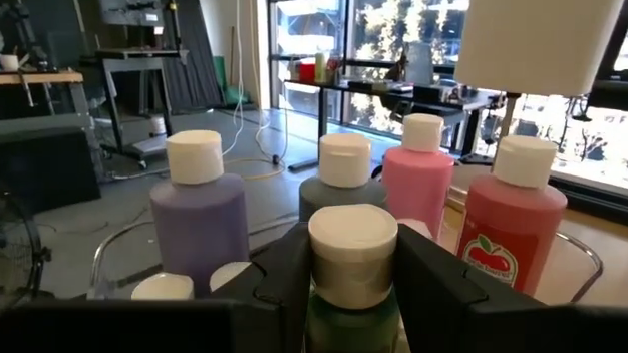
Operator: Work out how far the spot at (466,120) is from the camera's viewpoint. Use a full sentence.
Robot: The picture puts the spot at (466,120) at a depth of 2.00 meters.
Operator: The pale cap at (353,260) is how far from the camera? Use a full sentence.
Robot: The scene depth at the pale cap at (353,260) is 0.09 meters.
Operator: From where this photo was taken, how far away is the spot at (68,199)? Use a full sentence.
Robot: The estimated depth of the spot at (68,199) from the camera is 2.19 meters.
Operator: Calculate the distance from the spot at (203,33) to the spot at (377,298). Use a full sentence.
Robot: The spot at (377,298) lies at a distance from the spot at (203,33) of about 5.36 meters.
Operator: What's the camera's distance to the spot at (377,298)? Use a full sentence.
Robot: Relative to the camera, the spot at (377,298) sits at a depth of 0.09 meters.
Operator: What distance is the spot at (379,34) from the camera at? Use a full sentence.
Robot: Along the camera's viewing axis, the spot at (379,34) is 3.74 meters out.
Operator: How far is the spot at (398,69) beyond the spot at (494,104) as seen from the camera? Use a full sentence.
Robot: Compared with the spot at (494,104), the spot at (398,69) is farther from the lens by 1.09 meters.
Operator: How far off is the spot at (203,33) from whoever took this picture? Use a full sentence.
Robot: Along the camera's viewing axis, the spot at (203,33) is 4.74 meters out.
